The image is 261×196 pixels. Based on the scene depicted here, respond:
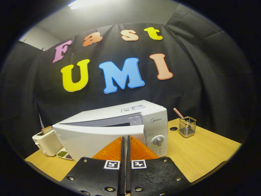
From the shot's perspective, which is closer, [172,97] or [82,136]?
[82,136]

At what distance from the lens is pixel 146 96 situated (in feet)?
2.247

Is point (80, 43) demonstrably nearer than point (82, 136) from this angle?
No

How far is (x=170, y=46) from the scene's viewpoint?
0.681 m

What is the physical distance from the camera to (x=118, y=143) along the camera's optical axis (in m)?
0.112

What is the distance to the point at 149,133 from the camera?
23.9 cm

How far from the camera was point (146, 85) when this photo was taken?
0.686m

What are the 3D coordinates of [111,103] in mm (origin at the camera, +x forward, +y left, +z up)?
(671, 147, -49)

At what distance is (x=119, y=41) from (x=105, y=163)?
3.077ft

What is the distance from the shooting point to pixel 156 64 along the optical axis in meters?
0.692

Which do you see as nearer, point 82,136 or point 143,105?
point 82,136

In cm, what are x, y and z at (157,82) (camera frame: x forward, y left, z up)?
(69.0, -22.4, 14.6)

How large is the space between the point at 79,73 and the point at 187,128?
0.899 metres

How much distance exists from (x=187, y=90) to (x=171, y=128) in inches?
15.55

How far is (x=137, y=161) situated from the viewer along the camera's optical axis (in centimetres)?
6.4

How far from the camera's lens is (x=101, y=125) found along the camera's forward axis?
24.0 cm

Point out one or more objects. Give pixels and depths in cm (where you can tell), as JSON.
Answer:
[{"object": "round dial", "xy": [158, 140], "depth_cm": 23.7}, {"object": "white toaster", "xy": [45, 142]}, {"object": "wooden table", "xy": [203, 155]}, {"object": "small dish", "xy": [64, 154], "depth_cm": 29.4}, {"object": "wire holder", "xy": [187, 127]}, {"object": "white microwave", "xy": [124, 114], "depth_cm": 24.8}]

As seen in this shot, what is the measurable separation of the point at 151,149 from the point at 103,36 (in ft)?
3.557
